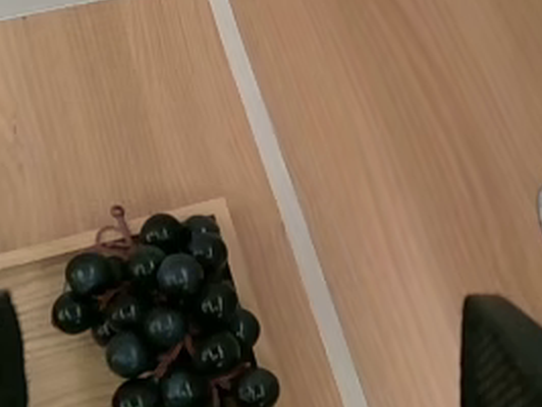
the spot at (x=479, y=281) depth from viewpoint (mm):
446
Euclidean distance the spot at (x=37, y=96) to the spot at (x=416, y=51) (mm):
233
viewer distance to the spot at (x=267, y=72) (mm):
483
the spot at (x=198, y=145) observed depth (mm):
464
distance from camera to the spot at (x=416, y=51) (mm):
494
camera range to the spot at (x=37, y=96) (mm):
468
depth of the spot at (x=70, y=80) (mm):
473
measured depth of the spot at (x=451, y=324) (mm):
437
